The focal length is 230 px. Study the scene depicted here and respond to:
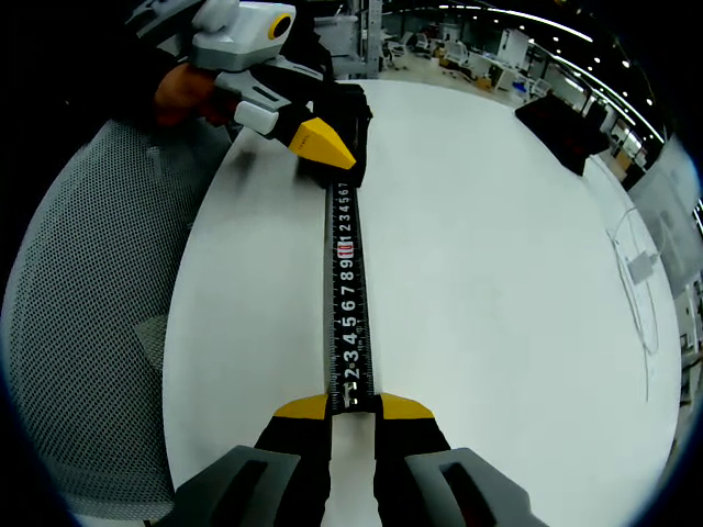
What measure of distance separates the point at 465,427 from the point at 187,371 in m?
0.191

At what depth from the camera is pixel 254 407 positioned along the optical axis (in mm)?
118

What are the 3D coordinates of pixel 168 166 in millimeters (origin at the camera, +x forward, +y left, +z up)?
(180, 213, 130)

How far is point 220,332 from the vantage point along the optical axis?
13.8cm

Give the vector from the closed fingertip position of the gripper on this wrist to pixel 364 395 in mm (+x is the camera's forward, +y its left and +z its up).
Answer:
(-19, -1, 4)

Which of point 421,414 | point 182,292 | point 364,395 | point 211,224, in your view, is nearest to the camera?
point 421,414

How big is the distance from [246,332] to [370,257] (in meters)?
0.100

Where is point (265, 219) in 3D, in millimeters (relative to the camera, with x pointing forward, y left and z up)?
(179, 74, 50)

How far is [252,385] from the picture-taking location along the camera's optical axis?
4.90 inches

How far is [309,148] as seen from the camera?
16.1 centimetres

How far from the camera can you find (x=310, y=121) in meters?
0.148

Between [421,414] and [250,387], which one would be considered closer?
[421,414]

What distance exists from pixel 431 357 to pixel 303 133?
184 mm

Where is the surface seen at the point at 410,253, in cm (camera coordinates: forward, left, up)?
(16.7, -4.1, 1.9)

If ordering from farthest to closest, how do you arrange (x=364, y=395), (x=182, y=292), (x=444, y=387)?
(x=182, y=292) → (x=444, y=387) → (x=364, y=395)

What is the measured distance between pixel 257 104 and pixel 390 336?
7.58 inches

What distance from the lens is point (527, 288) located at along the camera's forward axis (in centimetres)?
15.7

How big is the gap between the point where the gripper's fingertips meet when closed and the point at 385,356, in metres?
0.023

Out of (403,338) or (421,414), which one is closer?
(421,414)

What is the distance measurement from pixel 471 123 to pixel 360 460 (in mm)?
436

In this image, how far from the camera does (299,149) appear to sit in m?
0.162

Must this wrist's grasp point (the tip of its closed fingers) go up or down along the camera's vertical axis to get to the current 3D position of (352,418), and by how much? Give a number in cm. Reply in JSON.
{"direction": "down", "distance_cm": 2.0}

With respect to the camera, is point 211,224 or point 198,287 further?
point 211,224

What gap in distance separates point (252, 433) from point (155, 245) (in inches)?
7.71

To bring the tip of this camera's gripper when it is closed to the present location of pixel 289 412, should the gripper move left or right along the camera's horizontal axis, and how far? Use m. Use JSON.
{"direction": "left", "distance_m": 0.031}

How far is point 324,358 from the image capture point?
13.4 cm

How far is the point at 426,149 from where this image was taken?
0.227 meters
